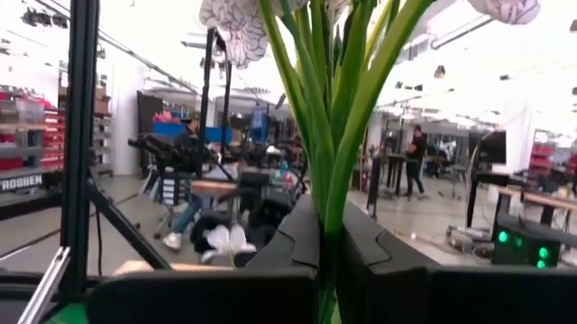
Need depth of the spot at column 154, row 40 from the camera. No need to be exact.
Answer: ~4.7 metres
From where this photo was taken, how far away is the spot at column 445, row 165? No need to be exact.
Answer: ~5.2 metres
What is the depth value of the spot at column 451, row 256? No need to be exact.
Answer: ~3.3 metres
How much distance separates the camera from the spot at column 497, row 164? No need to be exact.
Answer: ~3.5 metres
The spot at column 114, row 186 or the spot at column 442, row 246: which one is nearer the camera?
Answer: the spot at column 442, row 246
